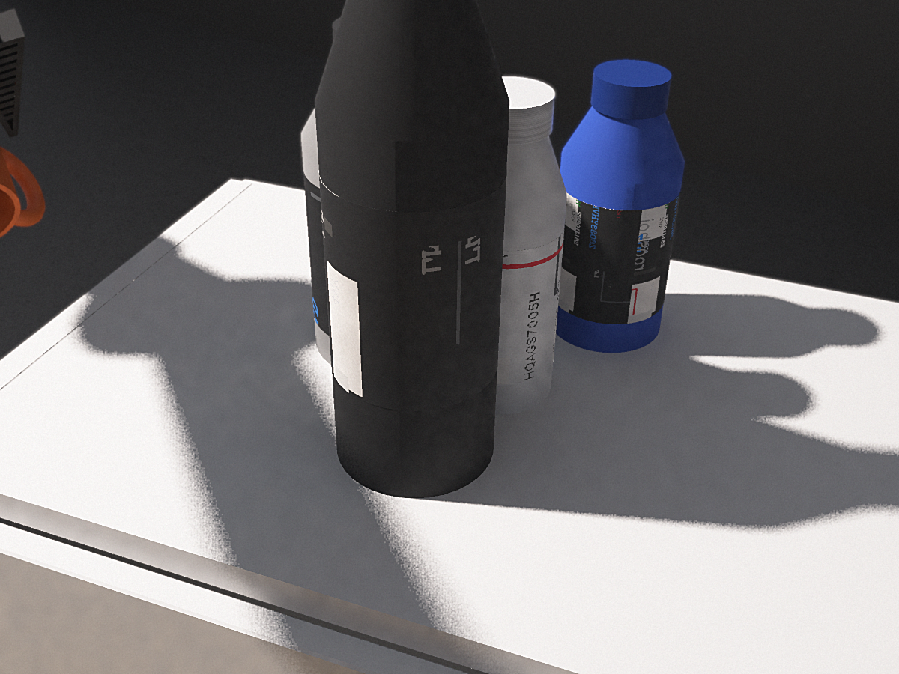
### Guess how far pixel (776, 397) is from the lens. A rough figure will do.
I'd estimate 426 millimeters.

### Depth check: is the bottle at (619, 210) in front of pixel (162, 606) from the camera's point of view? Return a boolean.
false

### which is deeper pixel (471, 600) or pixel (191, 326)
Probably pixel (191, 326).

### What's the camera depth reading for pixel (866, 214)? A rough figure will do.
Close to 2962 millimeters.

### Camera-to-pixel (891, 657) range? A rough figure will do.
Roughly 319 millimeters.

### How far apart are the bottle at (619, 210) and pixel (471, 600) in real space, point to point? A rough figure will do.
About 166 millimeters.

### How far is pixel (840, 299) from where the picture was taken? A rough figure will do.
Approximately 489 millimeters.

